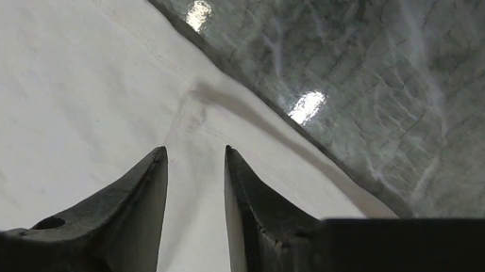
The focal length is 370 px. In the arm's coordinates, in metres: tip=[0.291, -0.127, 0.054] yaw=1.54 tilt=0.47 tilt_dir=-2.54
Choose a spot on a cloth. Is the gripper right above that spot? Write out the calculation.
Cloth: pixel (45, 77)
Where the gripper would land: (222, 108)
Gap right in the image ≈ -0.101 m
Gap up in the image ≈ 0.006 m
Image right, in the arm's axes = (cos(yaw), sin(yaw)) = (cos(1.54), sin(1.54)) = (0.031, 1.000)
Image up, in the arm's axes = (-sin(yaw), cos(yaw)) = (-1.000, 0.031)
Move = gap right · image right + gap up · image up = -0.101 · (0.031, 1.000) + 0.006 · (-1.000, 0.031) = (-0.009, -0.101) m
Target = tip + move = (0.291, -0.127) + (-0.009, -0.101) = (0.282, -0.228) m
Distance to move = √((-0.009)² + (-0.101)²) = 0.101 m
Lined up (within 0.02 m)? 0.101 ≥ 0.02, so no
